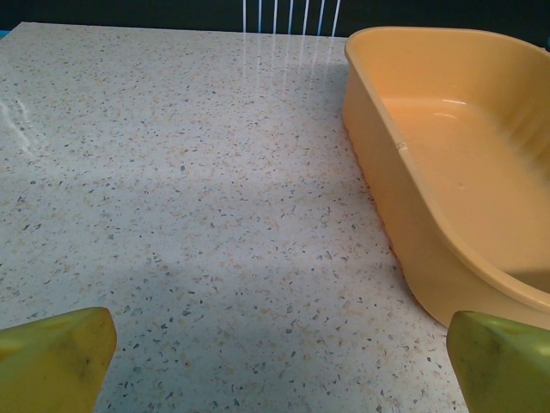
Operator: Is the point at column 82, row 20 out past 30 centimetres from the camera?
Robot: yes
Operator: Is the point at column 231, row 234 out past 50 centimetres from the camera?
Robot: no
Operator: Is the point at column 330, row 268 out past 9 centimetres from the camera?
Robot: yes
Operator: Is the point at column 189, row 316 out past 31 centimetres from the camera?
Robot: no
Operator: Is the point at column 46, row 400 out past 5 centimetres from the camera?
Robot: yes
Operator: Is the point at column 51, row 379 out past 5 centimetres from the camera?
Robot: yes
